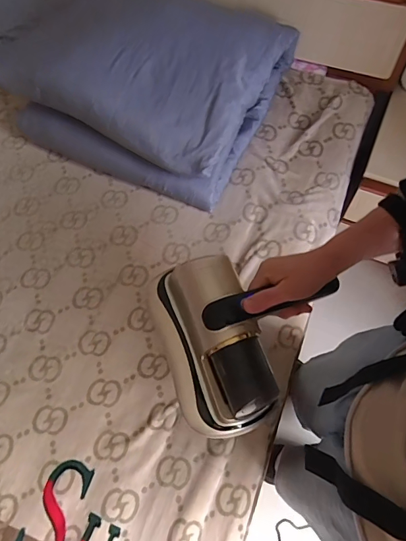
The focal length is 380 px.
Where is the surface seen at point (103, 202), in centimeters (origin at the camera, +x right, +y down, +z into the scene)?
(-27.8, -19.5, 108.7)

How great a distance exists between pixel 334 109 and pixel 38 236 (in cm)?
100.0

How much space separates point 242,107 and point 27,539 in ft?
3.521

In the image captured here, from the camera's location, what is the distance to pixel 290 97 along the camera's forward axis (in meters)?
1.268

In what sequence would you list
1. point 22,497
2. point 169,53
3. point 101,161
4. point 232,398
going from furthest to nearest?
point 101,161 → point 169,53 → point 22,497 → point 232,398

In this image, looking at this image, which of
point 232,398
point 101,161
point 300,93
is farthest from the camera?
point 300,93

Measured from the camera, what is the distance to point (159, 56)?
3.185 feet

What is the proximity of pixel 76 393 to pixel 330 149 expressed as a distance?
996mm

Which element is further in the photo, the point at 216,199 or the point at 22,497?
the point at 216,199

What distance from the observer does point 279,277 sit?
459 mm

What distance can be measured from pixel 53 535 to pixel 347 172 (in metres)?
1.206

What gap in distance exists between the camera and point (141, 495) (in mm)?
825

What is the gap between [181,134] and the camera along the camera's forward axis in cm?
92.1

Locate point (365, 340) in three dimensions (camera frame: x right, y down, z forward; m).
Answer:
(0.290, 0.122, 0.673)

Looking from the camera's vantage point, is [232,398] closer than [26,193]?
Yes

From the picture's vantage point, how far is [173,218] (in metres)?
1.060

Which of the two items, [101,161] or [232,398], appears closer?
[232,398]

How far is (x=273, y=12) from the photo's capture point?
50.15 inches

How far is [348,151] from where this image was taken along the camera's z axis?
1.199 m

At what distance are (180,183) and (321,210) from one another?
1.358 feet

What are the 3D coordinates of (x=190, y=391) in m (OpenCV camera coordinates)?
(-0.015, 0.150, 0.486)

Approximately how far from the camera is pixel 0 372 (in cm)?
93.2

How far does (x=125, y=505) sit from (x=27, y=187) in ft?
2.902
